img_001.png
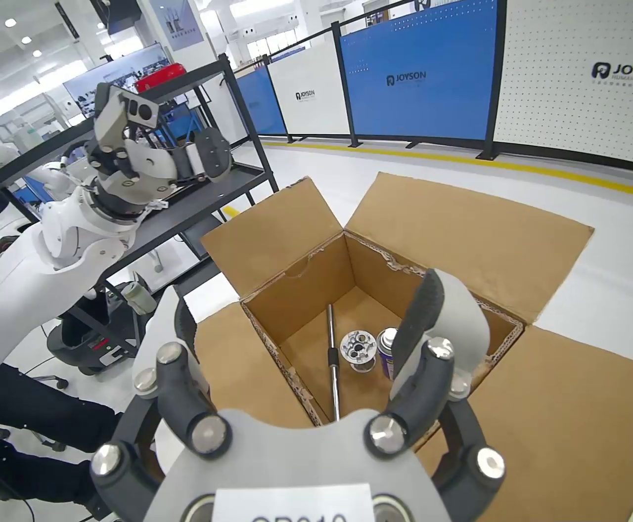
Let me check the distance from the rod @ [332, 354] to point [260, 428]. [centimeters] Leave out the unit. 39.3
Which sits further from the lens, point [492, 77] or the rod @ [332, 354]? point [492, 77]
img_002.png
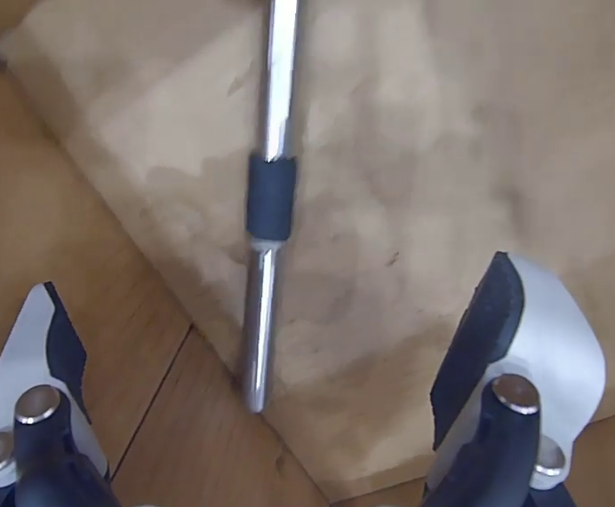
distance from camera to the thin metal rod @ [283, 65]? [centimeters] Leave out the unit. 15.4
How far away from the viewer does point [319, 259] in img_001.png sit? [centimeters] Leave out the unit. 45.4
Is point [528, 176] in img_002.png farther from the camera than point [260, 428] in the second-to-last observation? Yep
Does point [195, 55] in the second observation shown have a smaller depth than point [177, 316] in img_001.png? Nope
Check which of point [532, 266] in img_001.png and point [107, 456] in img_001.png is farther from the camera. point [532, 266] in img_001.png
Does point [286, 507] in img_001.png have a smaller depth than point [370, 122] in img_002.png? Yep
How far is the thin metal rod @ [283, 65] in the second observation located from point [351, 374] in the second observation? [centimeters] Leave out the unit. 15.5
